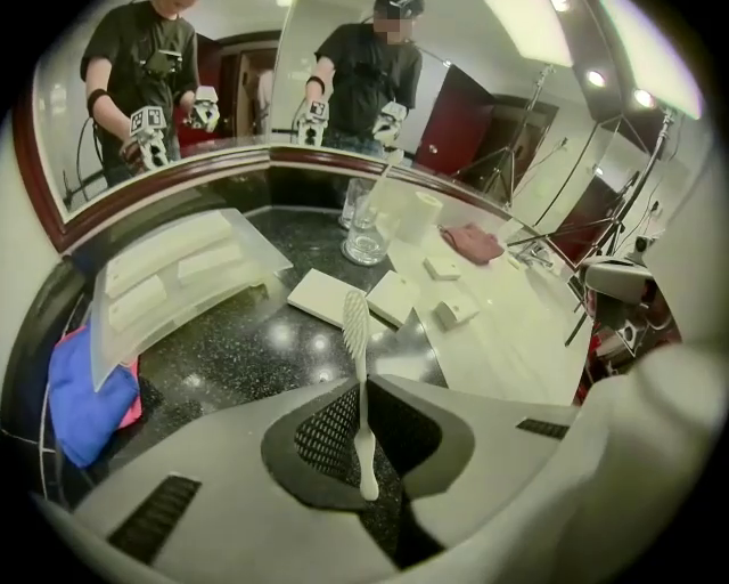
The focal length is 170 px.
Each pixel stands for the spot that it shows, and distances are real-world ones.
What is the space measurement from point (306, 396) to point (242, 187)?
365 mm

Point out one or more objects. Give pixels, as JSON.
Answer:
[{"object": "toothbrush", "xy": [354, 331]}]

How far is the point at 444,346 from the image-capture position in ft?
0.736

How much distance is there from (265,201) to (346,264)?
0.789 feet

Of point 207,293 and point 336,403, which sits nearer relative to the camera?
point 336,403

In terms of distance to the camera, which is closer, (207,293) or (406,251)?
(207,293)

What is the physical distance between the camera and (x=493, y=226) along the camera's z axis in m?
0.540

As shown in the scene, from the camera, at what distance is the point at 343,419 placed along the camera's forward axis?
7.4 cm

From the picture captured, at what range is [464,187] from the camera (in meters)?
0.435

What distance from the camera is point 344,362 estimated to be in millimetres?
180

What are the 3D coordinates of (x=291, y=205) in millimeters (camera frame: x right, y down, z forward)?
(-157, -190, 357)

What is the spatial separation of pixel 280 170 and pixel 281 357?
34.5 centimetres

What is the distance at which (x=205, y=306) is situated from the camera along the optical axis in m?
0.156

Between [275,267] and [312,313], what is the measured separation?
7.1 centimetres

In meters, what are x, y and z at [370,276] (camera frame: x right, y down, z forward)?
(0.018, -0.020, 0.278)

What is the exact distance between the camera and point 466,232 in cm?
47.0

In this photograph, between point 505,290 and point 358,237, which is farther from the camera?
point 505,290

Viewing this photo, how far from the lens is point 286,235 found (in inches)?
11.62
